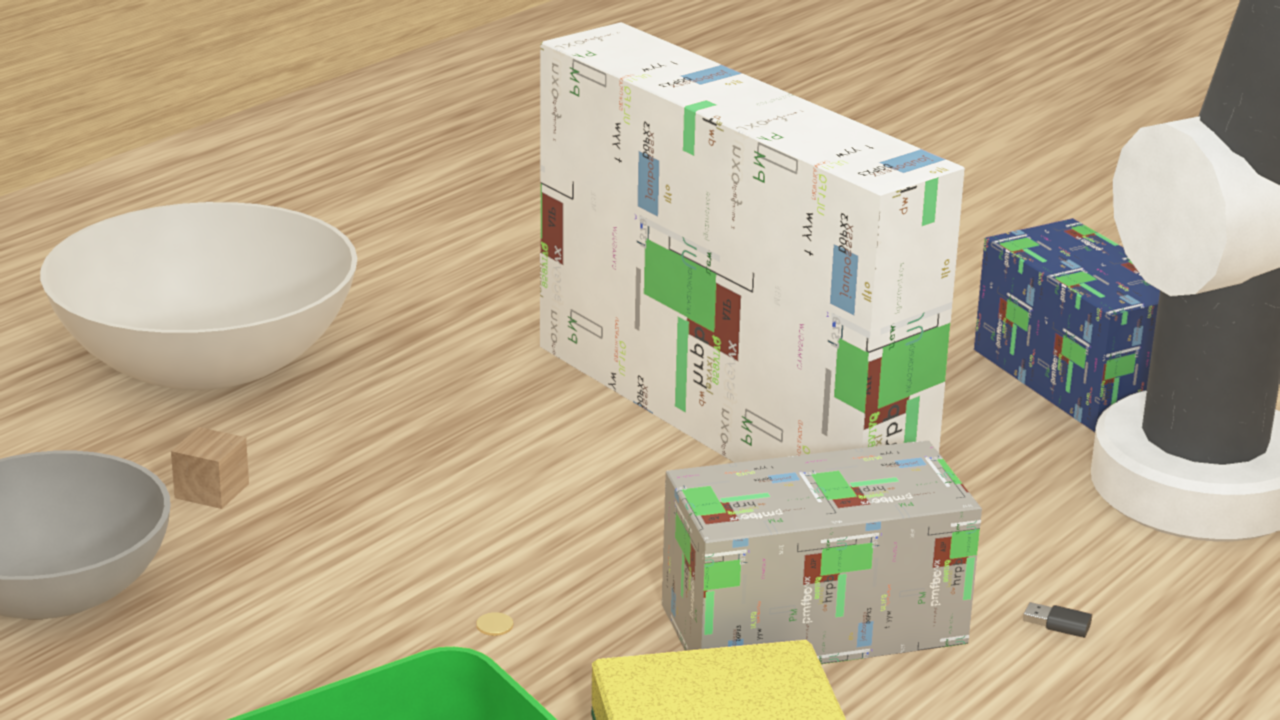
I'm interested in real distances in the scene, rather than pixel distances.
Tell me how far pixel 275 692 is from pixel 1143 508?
0.47 m

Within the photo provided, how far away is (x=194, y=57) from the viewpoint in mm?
3889

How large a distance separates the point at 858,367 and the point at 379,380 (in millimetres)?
324

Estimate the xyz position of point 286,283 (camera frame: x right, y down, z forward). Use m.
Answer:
(-0.217, -0.047, 1.438)

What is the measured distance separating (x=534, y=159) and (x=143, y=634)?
641 mm

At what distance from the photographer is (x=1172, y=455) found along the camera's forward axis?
1.25m

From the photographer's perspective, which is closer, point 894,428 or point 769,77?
point 894,428

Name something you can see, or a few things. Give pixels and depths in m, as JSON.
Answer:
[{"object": "box", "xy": [740, 252], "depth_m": 1.242}, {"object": "plug", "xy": [1059, 619], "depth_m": 1.150}]

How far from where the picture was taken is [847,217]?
3.829ft

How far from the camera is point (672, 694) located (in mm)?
1047

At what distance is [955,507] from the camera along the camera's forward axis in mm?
1107

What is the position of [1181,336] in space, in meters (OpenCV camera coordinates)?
(0.282, -0.012, 1.216)

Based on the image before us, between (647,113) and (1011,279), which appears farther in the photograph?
(1011,279)

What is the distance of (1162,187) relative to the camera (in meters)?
1.18

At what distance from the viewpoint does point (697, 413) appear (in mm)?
1312

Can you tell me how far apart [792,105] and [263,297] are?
38.0 cm

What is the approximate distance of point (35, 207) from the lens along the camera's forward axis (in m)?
1.59
